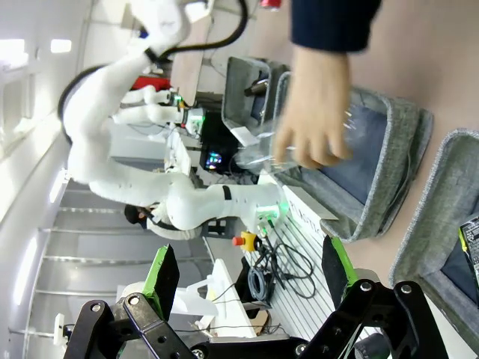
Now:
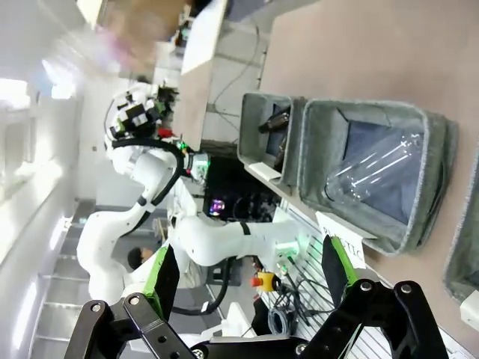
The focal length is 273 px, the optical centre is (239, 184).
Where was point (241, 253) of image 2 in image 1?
[221, 215]
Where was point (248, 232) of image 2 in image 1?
[229, 196]
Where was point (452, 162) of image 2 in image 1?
[422, 155]
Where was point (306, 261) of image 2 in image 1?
[285, 225]
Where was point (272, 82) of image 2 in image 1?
[262, 44]
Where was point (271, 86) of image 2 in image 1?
[261, 47]
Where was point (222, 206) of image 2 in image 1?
[219, 160]
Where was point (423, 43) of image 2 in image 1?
[410, 22]
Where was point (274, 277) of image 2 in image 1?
[256, 237]
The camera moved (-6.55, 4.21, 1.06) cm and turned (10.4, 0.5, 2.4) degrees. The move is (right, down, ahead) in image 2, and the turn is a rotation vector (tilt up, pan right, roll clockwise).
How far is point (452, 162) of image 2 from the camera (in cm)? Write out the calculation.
In image 1: (422, 155)
Lens distortion: too large to triangulate
Depth by eye ≈ 33.1 cm
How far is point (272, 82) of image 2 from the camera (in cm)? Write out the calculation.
In image 1: (262, 44)
Lens distortion: too large to triangulate
Depth by eye ≈ 87.9 cm
